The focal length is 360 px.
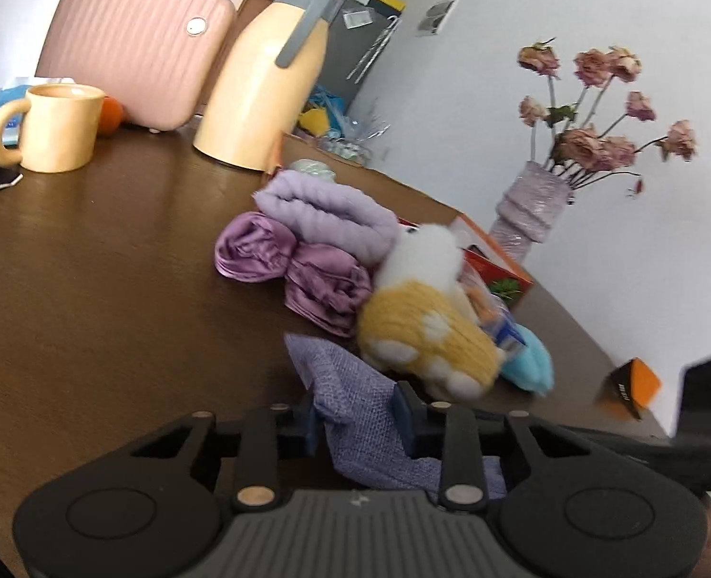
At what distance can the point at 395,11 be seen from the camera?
7.944 ft

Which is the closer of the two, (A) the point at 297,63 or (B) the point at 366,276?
(B) the point at 366,276

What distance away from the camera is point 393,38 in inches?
96.79

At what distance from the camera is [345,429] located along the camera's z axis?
133 millimetres

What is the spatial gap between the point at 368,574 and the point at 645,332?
2.691ft

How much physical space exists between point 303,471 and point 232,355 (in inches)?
3.11

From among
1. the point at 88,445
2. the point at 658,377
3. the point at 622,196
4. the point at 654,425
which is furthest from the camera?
the point at 622,196

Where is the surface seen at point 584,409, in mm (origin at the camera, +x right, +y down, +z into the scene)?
(284, 147, 357)

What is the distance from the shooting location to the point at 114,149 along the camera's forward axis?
342 mm

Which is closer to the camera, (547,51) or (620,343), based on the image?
(547,51)

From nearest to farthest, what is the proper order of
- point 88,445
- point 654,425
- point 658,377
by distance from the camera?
1. point 88,445
2. point 654,425
3. point 658,377

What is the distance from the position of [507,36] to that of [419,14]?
4.353 feet

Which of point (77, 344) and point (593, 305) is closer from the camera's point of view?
point (77, 344)

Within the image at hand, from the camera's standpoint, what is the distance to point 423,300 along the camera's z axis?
0.218m

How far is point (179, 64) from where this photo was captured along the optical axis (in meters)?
0.388

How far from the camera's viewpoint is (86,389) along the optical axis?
12.5 cm

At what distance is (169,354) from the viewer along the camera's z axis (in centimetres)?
17.0

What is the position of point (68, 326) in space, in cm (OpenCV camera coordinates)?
(-15.4, 1.8, 14.4)

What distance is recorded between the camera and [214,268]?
0.253 meters

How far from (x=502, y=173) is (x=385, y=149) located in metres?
1.032

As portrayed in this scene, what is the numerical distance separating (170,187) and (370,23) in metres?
3.026

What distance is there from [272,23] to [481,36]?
1553mm

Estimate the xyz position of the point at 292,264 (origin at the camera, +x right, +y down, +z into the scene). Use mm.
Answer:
(-44, -17, 247)
